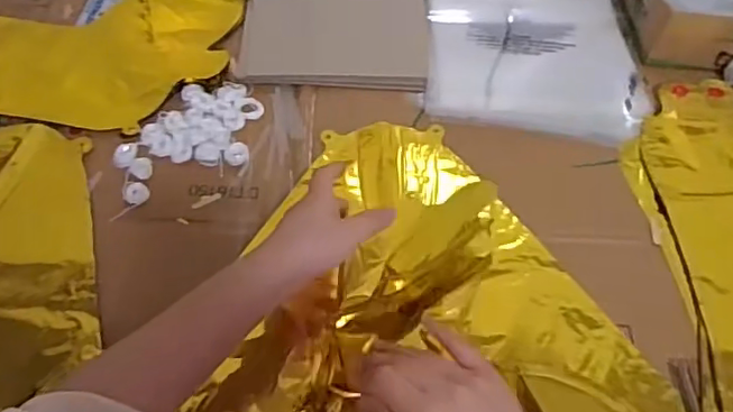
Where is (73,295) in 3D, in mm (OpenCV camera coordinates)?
(-237, 72, 500)

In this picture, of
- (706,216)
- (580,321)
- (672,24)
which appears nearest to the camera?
(580,321)

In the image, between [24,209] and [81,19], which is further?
[81,19]

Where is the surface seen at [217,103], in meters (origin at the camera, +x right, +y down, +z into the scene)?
(-0.149, -0.101, 0.610)

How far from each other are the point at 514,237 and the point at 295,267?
8.49 inches

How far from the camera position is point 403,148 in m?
0.593

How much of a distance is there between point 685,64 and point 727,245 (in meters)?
0.213

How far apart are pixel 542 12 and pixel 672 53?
0.502ft

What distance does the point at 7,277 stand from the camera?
498 mm

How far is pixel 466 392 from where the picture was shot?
381mm

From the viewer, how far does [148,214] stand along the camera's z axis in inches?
21.53

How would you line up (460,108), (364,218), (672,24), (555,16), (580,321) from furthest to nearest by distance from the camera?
1. (460,108)
2. (555,16)
3. (672,24)
4. (580,321)
5. (364,218)

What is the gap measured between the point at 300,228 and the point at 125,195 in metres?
0.201

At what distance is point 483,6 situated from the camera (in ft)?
2.476

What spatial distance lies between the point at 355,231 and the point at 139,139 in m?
0.255

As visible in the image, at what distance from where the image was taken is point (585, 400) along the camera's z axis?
18.99 inches

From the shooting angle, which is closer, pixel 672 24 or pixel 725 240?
pixel 725 240

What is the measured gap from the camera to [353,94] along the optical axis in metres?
0.640

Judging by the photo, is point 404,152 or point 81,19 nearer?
point 404,152

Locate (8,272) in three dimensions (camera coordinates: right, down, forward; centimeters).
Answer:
(-29.2, 5.4, 50.0)

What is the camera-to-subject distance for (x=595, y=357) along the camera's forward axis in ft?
1.674

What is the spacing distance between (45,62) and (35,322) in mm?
302

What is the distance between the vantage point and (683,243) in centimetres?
56.5
